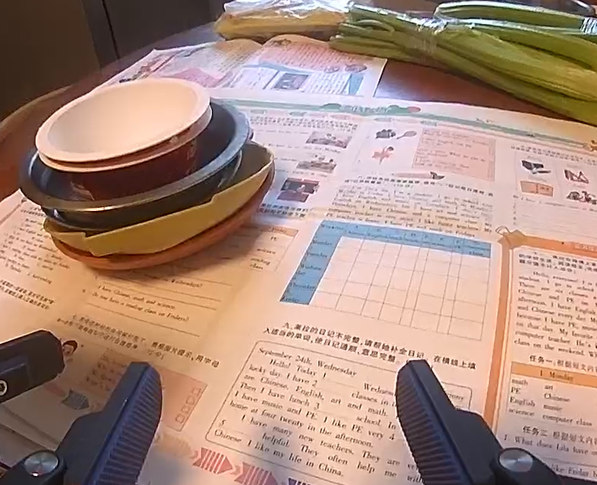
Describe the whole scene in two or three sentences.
A table is covered with printed sheets showing Chinese and English school exercises, and a stack of bowls and dishes sits on the left. Long green stalks, which look like celery, lie at the back right. Dark gripper fingers reach in from the bottom of the view.
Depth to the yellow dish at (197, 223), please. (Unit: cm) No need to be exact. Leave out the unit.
24
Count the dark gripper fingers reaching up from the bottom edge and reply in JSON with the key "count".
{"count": 2}
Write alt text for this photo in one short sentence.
Stacked bowls and green vegetable stalks on a table covered with printed pages.
